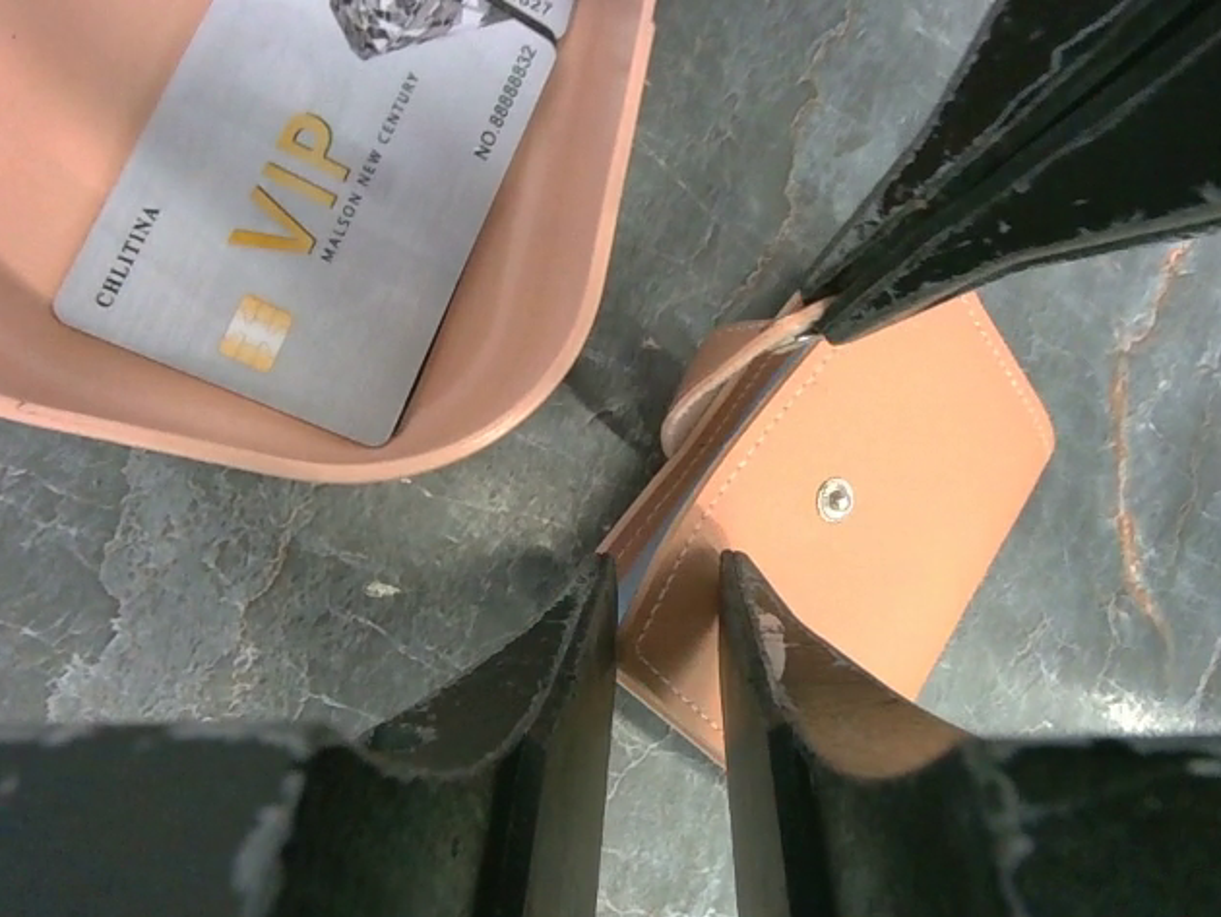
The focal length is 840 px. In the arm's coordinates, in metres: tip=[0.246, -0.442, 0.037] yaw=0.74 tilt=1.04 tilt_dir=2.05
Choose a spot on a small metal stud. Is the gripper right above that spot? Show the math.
Small metal stud: at (836, 495)
Going straight down, the gripper lands at: (665, 572)
Offset right in the image: about 0.034 m
Offset up in the image: about 0.014 m
Image right, in the arm's axes = (cos(yaw), sin(yaw)) = (cos(0.74), sin(0.74)) = (0.738, 0.674)
Image up, in the arm's axes = (-sin(yaw), cos(yaw)) = (-0.674, 0.738)
Move = offset right * image right + offset up * image up = 0.034 * (0.738, 0.674) + 0.014 * (-0.674, 0.738) = (0.016, 0.033) m
Target = tip + move = (0.246, -0.442) + (0.016, 0.033) = (0.262, -0.409) m
Length of the move = sqrt(0.016^2 + 0.033^2) = 0.037 m
Lined up (within 0.02 m)? 0.037 >= 0.02, so no
